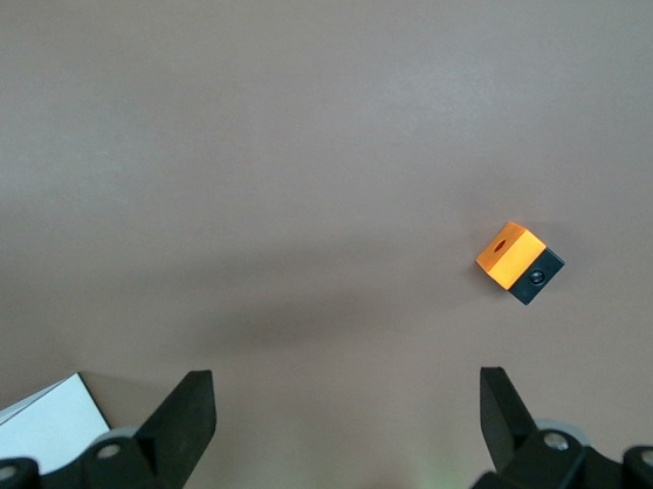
Estimate how far from the lens the block at 516,260 is.

about 0.541 meters

gripper aperture needed for the block at 516,260?

about 0.087 meters

